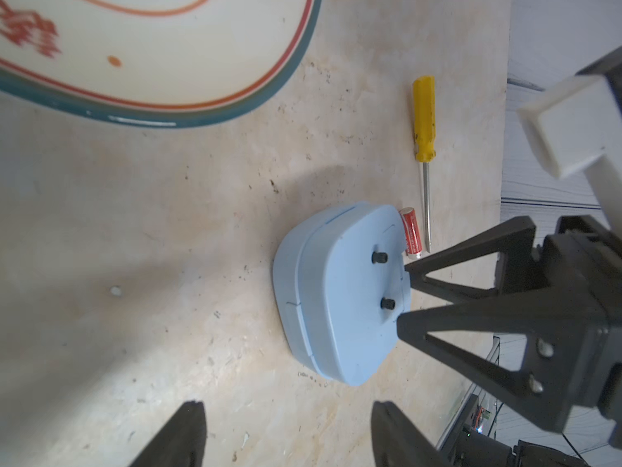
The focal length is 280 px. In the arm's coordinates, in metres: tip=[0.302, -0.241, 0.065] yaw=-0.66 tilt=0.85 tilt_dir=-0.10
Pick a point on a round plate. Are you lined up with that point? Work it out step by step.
Round plate: at (132, 113)
Spot straight below the gripper: (207, 361)
Error right in the picture ≈ -0.036 m
Error up in the picture ≈ 0.091 m
Picture right, in the arm's axes = (cos(yaw), sin(yaw)) = (cos(-0.66), sin(-0.66)) = (0.790, -0.613)
Picture up, in the arm's axes = (-sin(yaw), cos(yaw)) = (0.613, 0.790)
Move = error right × picture right + error up × picture up = -0.036 × (0.790, -0.613) + 0.091 × (0.613, 0.790) = (0.027, 0.094) m
Target = tip + move = (0.302, -0.241) + (0.027, 0.094) = (0.329, -0.147) m
Distance to move = √(0.027² + 0.094²) = 0.098 m
Lined up (within 0.02 m)? 0.098 ≥ 0.02, so no
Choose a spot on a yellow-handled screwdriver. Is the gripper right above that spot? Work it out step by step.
Yellow-handled screwdriver: at (423, 117)
Spot straight below the gripper: (207, 361)
Error right in the picture ≈ 0.205 m
Error up in the picture ≈ 0.153 m
Picture right, in the arm's axes = (cos(yaw), sin(yaw)) = (cos(-0.66), sin(-0.66)) = (0.790, -0.613)
Picture up, in the arm's axes = (-sin(yaw), cos(yaw)) = (0.613, 0.790)
Move = error right × picture right + error up × picture up = 0.205 × (0.790, -0.613) + 0.153 × (0.613, 0.790) = (0.256, -0.005) m
Target = tip + move = (0.302, -0.241) + (0.256, -0.005) = (0.558, -0.246) m
Distance to move = √(0.256² + (-0.005)²) = 0.256 m
Lined up (within 0.02 m)? 0.256 ≥ 0.02, so no
